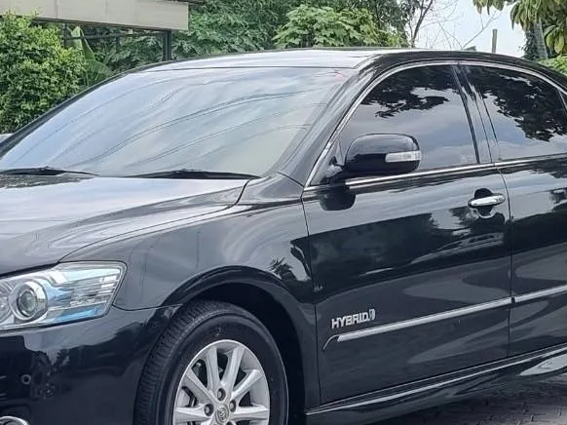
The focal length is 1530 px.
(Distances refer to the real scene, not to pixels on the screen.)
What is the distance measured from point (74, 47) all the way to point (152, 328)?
19.5 m

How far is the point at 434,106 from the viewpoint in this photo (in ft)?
21.8

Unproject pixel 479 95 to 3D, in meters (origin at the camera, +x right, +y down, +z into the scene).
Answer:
(0.88, -0.53, 6.94)

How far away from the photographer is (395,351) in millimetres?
5968

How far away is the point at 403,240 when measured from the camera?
604 cm

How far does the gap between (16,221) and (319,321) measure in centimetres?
119

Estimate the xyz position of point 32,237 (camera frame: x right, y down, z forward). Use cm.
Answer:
(-82, 8, 498)

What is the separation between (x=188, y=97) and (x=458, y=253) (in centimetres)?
130

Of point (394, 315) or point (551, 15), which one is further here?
point (551, 15)

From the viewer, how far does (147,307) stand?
4975 millimetres

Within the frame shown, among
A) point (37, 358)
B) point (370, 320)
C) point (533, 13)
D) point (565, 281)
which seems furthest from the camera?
point (533, 13)

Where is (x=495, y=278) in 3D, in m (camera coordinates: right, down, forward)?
(0.89, 0.28, 6.51)

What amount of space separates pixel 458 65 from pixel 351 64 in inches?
27.7

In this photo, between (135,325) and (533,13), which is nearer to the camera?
(135,325)

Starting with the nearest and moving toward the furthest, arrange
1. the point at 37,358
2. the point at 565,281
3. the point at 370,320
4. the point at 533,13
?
the point at 37,358
the point at 370,320
the point at 565,281
the point at 533,13

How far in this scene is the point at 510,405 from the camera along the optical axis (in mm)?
7546

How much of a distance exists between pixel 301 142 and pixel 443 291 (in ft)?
2.90

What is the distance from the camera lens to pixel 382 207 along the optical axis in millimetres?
5998

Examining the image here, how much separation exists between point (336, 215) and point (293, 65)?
990 millimetres

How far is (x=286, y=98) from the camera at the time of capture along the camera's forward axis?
6.23m

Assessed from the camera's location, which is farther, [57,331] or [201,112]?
[201,112]

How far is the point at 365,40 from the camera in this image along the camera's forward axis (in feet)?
75.5

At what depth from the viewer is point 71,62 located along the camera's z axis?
19.9 m
